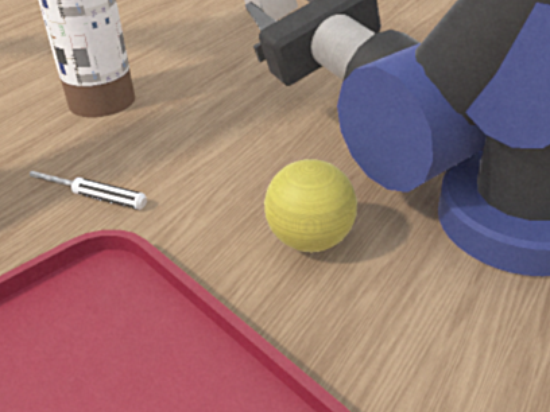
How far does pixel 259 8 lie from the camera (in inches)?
25.95

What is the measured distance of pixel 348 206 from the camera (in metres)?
0.467

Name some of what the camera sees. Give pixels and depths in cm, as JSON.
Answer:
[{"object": "screwdriver", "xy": [99, 190], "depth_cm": 56.1}, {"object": "ball", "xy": [310, 205], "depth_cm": 45.5}]

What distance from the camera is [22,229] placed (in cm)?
54.4

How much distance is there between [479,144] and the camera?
1.575ft

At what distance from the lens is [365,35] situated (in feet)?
1.784

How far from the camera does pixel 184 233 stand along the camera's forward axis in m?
0.530

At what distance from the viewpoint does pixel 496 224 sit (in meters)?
0.467
